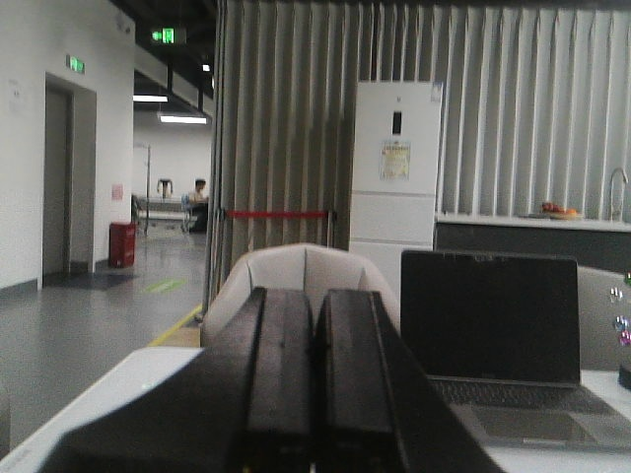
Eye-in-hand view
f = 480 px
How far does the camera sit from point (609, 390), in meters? Approximately 0.804 meters.
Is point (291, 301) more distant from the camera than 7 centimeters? Yes.
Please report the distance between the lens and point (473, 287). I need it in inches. Approximately 32.8 inches.
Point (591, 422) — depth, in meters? Approximately 0.654 meters.
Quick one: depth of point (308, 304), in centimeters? Approximately 10.8 centimeters.
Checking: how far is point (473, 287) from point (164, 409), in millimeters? Approximately 820 millimeters.
